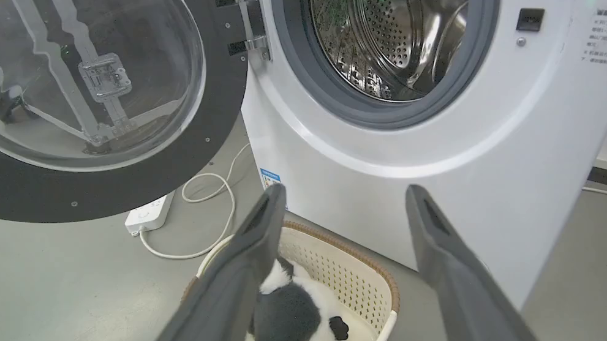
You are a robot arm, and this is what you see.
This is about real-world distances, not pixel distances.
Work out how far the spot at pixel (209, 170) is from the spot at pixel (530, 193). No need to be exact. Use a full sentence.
The straight-line distance between the spot at pixel (209, 170) and the spot at pixel (530, 193) is 95 cm.
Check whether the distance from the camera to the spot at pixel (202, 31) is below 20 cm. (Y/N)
N
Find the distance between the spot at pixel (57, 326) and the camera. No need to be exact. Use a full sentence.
The spot at pixel (57, 326) is at a depth of 65 cm.
